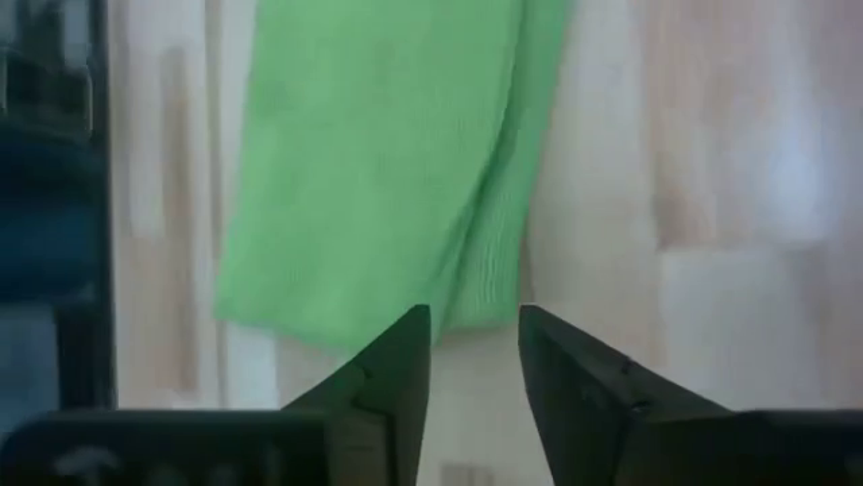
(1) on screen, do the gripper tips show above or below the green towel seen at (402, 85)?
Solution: Below.
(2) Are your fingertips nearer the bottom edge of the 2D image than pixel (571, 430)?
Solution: No.
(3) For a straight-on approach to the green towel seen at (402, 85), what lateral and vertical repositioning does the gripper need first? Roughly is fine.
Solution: Left by 2 centimetres and up by 5 centimetres.
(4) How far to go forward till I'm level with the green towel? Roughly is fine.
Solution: Approx. 11 centimetres.
